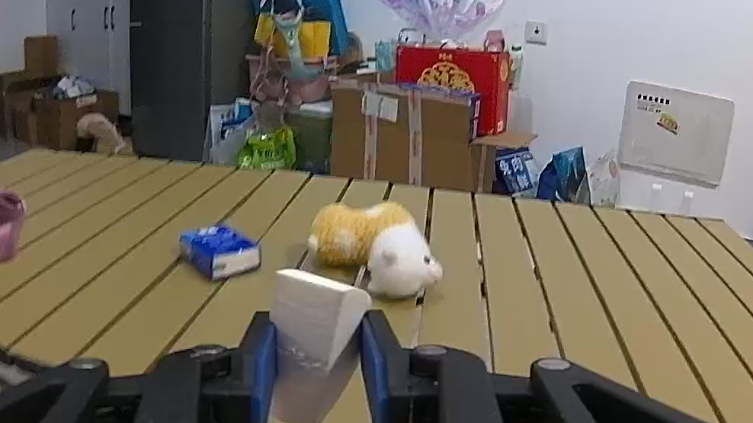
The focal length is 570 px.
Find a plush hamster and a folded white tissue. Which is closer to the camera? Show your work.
Plush hamster: at (379, 241), depth: about 51.9 cm
Folded white tissue: at (312, 328), depth: about 13.5 cm
Comparison: 13.5 < 51.9
Closer: folded white tissue
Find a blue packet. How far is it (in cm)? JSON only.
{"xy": [219, 249], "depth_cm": 52.8}
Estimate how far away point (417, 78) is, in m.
1.93
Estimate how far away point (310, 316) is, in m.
0.14
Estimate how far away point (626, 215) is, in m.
0.74
